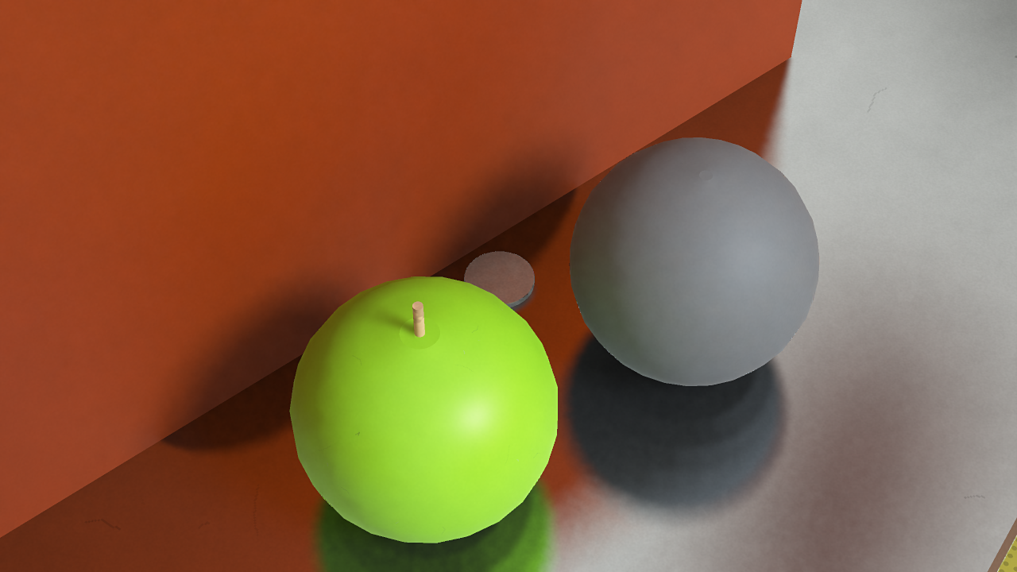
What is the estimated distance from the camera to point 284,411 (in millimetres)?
408

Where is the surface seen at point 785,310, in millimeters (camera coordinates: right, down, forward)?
(70, 6, 376)

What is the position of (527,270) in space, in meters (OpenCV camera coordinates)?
(0.006, -0.005, 0.438)

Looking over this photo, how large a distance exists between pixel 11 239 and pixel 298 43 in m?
0.078

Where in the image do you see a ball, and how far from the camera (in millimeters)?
(694, 261), 366 millimeters

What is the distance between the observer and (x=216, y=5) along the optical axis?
0.319m

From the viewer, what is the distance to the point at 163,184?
34.2cm

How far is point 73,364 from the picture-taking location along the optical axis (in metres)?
0.360

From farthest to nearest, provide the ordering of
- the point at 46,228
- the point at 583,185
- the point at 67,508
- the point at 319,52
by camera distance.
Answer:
the point at 583,185 → the point at 67,508 → the point at 319,52 → the point at 46,228

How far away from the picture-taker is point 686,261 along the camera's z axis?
0.366 meters

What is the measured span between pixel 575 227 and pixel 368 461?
0.309 feet

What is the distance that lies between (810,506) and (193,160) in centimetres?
18.1

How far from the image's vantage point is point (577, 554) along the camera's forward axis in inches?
14.93

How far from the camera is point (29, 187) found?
12.43 inches

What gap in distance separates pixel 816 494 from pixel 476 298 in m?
0.108

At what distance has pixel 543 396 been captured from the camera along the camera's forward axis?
1.168ft

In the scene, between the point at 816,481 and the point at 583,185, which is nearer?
the point at 816,481

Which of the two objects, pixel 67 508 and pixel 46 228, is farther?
pixel 67 508
